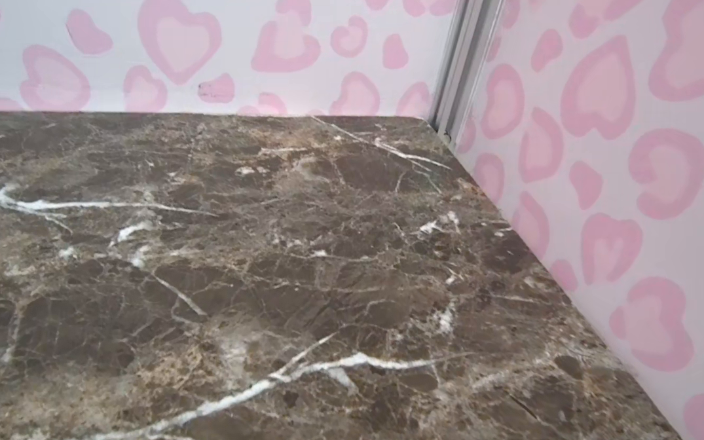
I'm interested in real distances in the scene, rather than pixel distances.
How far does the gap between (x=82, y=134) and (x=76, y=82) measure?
0.256 ft

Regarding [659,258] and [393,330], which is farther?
[659,258]

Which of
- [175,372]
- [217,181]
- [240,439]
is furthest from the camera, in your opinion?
[217,181]

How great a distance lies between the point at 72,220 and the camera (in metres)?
0.295

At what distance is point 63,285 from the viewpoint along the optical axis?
25.2 cm

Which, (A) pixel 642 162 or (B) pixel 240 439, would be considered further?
(A) pixel 642 162

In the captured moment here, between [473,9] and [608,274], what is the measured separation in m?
0.276

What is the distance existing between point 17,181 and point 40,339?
14.9cm

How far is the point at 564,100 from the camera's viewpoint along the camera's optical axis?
0.398m

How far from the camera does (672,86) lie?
0.310 metres

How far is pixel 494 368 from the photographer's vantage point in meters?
0.255

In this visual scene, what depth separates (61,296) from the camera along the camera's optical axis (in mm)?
247

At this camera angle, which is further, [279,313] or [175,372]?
[279,313]

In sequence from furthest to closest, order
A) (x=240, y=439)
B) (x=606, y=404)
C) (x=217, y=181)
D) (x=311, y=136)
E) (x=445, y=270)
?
(x=311, y=136) → (x=217, y=181) → (x=445, y=270) → (x=606, y=404) → (x=240, y=439)

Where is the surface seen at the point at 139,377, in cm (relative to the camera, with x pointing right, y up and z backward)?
(-10.7, -7.5, -21.7)

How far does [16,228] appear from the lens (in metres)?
0.282

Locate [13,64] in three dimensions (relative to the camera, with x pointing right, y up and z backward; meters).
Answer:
(-0.303, 0.129, -0.401)

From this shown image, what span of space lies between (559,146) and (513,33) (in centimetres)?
12.7

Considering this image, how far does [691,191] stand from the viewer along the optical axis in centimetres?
29.8

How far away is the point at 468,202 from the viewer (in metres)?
0.390

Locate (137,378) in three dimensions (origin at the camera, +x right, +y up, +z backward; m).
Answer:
(-0.108, -0.075, -0.216)

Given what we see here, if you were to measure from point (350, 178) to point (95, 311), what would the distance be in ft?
0.721

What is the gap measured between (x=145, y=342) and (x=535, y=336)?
0.766 feet
